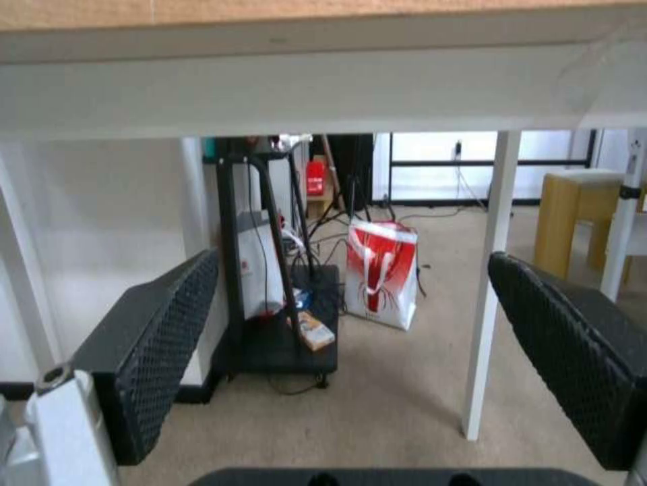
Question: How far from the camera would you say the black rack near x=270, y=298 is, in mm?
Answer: 1219 millimetres.

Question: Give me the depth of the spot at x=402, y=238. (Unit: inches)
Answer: 52.4 inches.

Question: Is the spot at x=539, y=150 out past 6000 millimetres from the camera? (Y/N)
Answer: N.

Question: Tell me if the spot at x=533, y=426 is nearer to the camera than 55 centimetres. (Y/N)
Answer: N.

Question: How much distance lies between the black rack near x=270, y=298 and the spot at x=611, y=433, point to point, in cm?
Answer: 118.1 centimetres.

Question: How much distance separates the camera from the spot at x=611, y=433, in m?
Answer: 0.072 metres.

